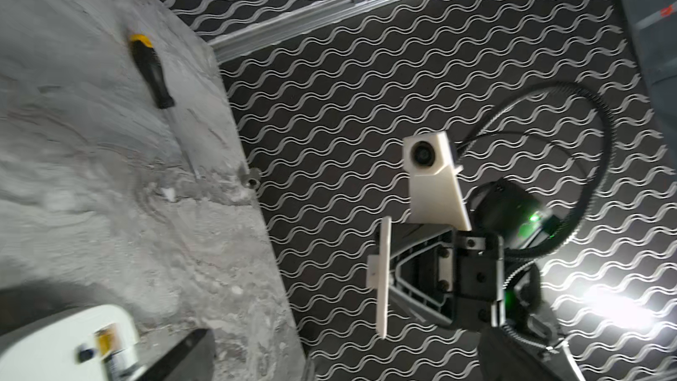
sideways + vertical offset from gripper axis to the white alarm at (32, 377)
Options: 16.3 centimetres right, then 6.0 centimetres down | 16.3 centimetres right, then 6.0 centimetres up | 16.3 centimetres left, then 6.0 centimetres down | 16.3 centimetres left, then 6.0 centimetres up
16.3 centimetres left, then 6.0 centimetres down
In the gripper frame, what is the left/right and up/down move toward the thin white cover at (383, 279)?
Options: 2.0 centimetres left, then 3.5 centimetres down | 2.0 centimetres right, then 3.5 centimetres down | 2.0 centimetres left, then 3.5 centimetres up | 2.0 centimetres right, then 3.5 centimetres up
2.0 centimetres right, then 3.5 centimetres down
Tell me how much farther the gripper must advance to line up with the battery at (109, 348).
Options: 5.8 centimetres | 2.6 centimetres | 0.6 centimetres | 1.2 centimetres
5.8 centimetres
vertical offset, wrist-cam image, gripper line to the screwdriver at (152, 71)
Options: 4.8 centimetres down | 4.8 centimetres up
4.8 centimetres up
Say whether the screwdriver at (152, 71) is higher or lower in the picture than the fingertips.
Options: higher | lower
higher
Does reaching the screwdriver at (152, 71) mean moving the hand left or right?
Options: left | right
left
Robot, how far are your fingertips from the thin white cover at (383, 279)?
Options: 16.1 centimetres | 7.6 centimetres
7.6 centimetres
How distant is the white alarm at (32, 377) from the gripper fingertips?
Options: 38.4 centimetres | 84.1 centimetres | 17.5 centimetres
17.5 centimetres
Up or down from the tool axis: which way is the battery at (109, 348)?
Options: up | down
down
